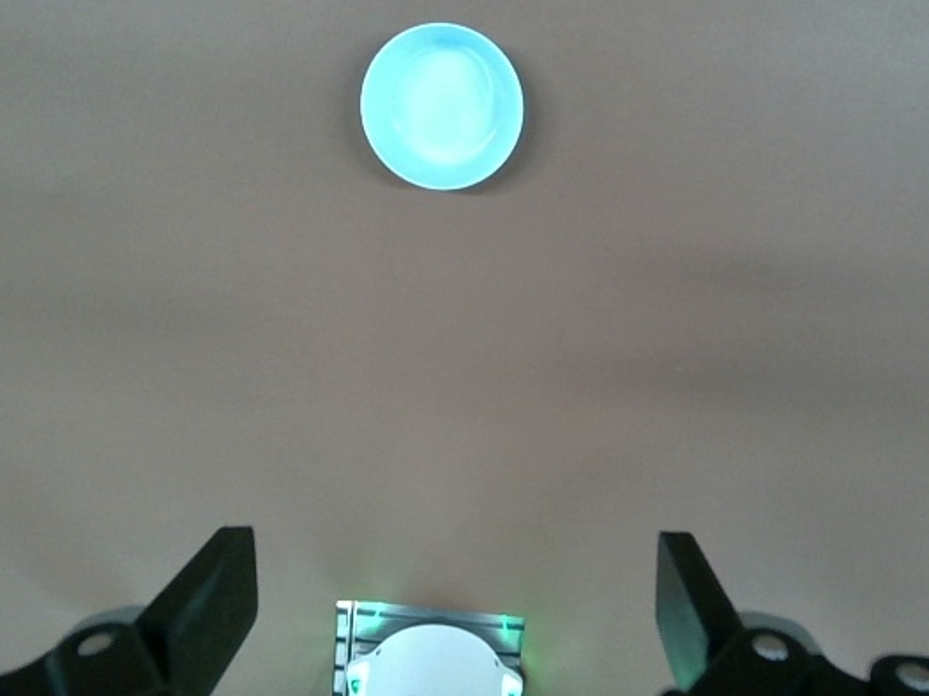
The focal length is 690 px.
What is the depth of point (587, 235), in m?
0.577
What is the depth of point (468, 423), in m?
0.631
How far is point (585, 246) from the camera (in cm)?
58.0
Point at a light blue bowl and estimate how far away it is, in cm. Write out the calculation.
Position in the image: (442, 96)
Opposite edges: (441, 23), (441, 189)
Apparent size = 189 - 23 = 166 px
Physical size: about 12.2 cm
Distance from the camera = focal length * physical size / apparent size = 690 * 12.2 / 166 = 50.7 cm
